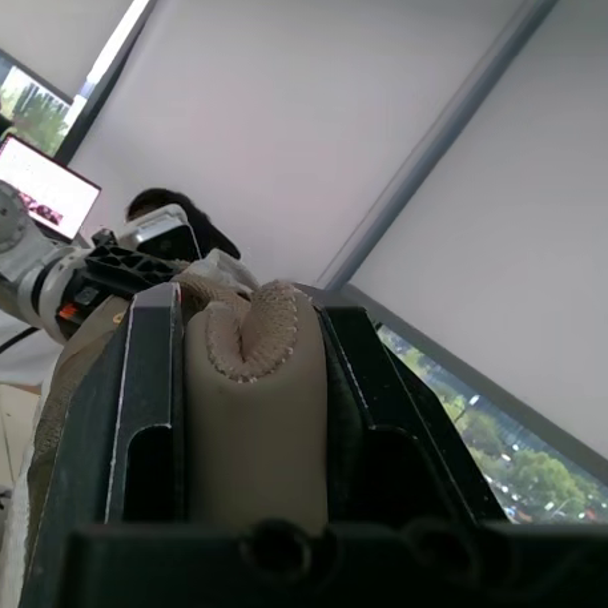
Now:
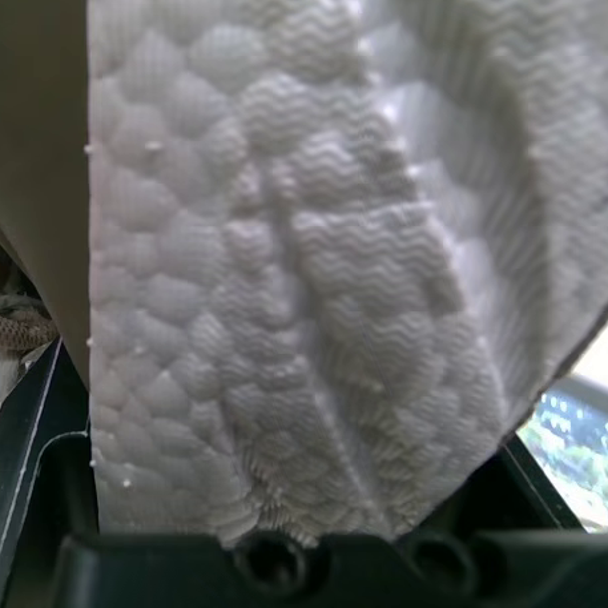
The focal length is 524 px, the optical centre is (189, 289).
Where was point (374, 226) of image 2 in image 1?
out of view
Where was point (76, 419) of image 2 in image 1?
on the gripper
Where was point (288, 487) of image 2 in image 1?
out of view
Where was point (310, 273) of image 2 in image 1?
out of view
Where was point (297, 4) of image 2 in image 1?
out of view
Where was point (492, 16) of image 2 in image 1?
out of view
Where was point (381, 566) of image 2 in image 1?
on the gripper
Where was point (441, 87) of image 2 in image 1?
out of view
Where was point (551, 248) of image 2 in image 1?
out of view
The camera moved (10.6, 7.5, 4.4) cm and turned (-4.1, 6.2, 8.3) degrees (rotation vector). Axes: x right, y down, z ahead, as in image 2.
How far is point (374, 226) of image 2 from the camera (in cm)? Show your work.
Match in image 1: out of view, so can't triangulate
Depth by eye ≈ 6.4 cm
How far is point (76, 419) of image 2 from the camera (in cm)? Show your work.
Match in image 1: it moves with the camera, so can't triangulate
Depth by eye ≈ 6.6 cm
